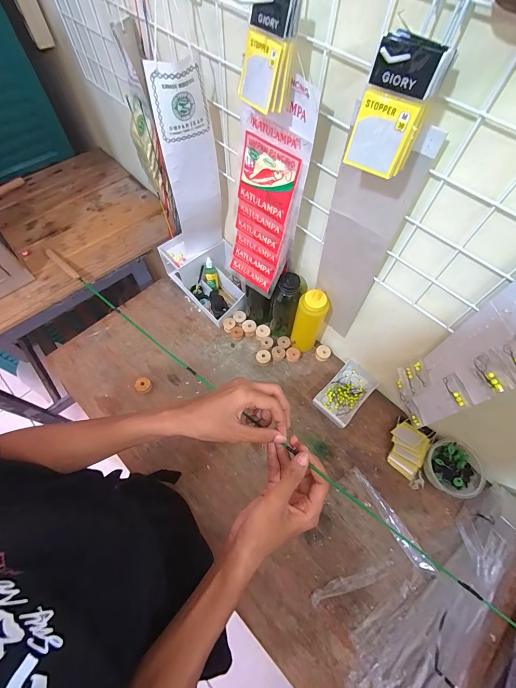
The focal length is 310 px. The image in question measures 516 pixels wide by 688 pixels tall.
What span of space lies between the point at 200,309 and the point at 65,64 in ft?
2.419

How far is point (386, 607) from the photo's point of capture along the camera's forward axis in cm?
51.2

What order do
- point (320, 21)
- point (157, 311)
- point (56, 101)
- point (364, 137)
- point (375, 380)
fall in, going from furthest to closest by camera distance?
point (56, 101) → point (157, 311) → point (375, 380) → point (320, 21) → point (364, 137)

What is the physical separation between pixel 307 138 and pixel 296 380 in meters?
0.464

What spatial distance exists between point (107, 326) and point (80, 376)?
0.450ft

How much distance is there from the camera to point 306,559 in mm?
549

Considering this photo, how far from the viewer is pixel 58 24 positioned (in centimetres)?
69.4

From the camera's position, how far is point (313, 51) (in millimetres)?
349

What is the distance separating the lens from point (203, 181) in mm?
569

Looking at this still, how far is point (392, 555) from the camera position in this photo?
54.8cm

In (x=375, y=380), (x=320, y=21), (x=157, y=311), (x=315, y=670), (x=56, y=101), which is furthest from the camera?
(x=56, y=101)

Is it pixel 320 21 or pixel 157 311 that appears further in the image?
pixel 157 311

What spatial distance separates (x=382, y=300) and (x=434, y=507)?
423 mm

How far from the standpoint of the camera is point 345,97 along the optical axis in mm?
351

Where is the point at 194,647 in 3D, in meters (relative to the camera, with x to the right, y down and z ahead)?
(-0.062, 0.297, 0.299)

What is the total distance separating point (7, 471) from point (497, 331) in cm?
54.8

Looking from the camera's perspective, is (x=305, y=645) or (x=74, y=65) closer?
(x=305, y=645)

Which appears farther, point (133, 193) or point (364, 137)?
point (133, 193)

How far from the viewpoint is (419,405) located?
0.544 meters

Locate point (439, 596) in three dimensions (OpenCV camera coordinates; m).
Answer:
(0.299, 0.416, 0.501)

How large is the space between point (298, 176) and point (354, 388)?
456mm

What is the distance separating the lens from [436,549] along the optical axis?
1.809 feet

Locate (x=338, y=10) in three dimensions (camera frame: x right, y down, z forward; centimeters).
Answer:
(8.1, -33.6, 30.7)
